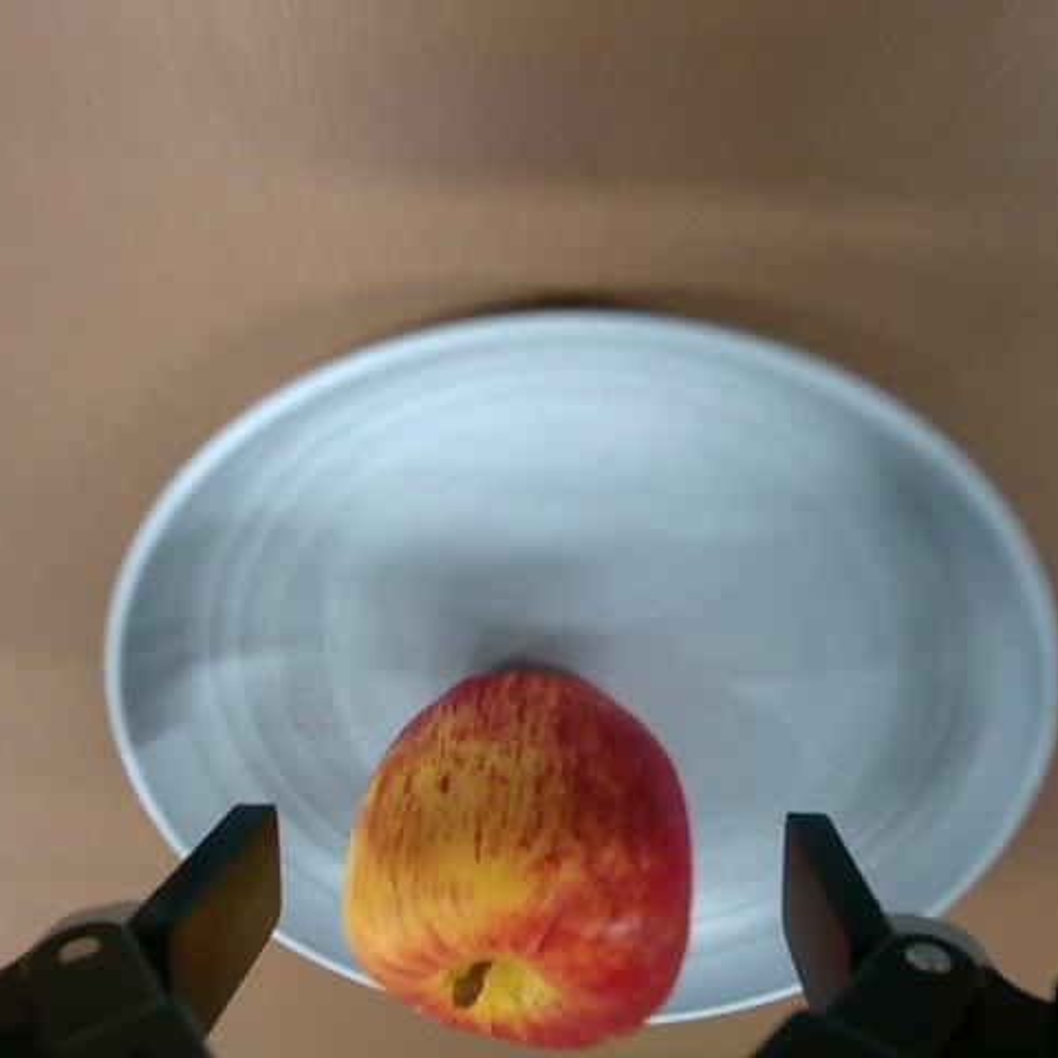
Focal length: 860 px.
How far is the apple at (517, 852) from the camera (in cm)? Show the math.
Real size ≈ 6.7 cm
Edge pixels: (357, 817), (690, 891)
Apparent size = sqrt((690 - 357)^2 + (891 - 817)^2) = 341 px
Depth = focal length * real size / apparent size = 860 * 6.7 / 341 = 16.9 cm
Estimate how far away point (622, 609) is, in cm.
19.2
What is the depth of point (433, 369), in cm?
15.1
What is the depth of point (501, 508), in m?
0.179
